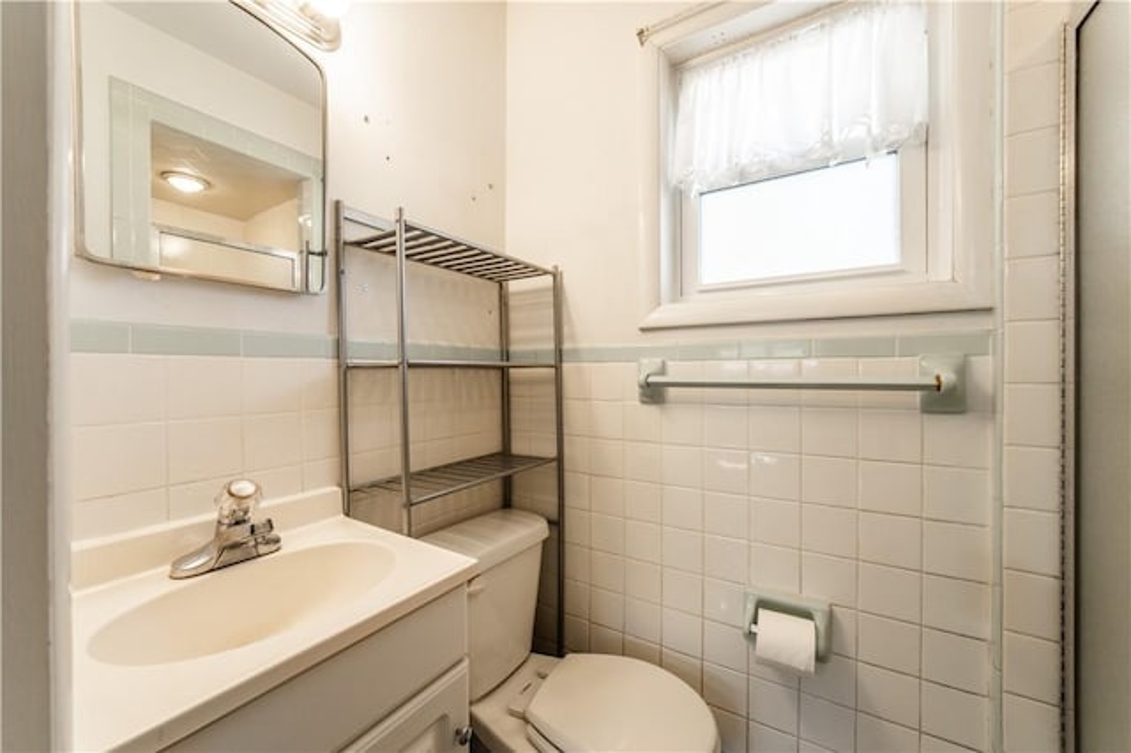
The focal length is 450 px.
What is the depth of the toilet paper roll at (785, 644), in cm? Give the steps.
Opposite edges: (753, 630), (816, 645)
Physical size ≈ 14.4 cm
Apparent size = √((816 - 753)² + (645 - 630)²) = 65 px
Depth = focal length × physical size / apparent size = 450 × 14.4 / 65 = 99.7 cm
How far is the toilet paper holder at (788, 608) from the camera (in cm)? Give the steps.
Opposite edges: (744, 618), (832, 634)
Physical size ≈ 20.8 cm
Apparent size = √((832 - 744)² + (634 - 618)²) = 89 px
Depth = focal length × physical size / apparent size = 450 × 20.8 / 89 = 105.2 cm
